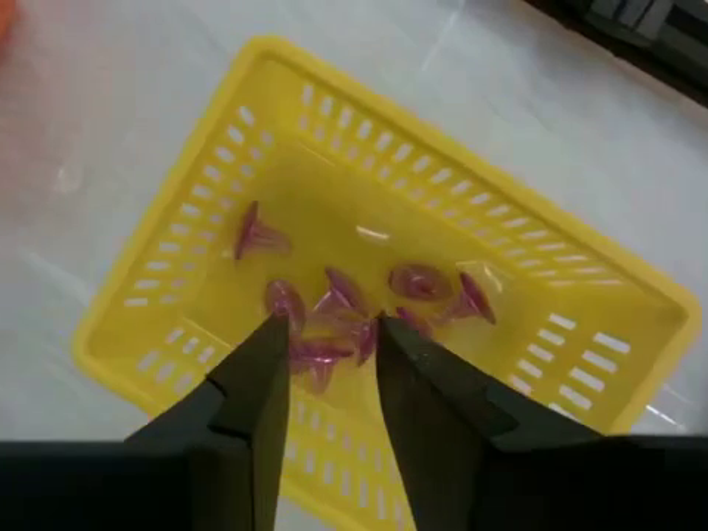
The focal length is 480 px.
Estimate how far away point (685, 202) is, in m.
0.190
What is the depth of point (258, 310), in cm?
19.5
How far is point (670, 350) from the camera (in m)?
0.137
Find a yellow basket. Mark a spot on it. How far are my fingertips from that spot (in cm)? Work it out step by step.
Where the fingertips would meet: at (346, 346), depth ≈ 10.9 cm
Yellow basket: at (168, 295), depth ≈ 17.7 cm
Forward = object depth - fingertip depth = 17.7 - 10.9 = 6.8 cm
Right of the fingertips ≈ -5.9 cm
Down from the fingertips ≈ -0.7 cm
Distance = √(forward² + right² + down²) = √(6.8² + (-5.9)² + (-0.7)²) = 9.0 cm
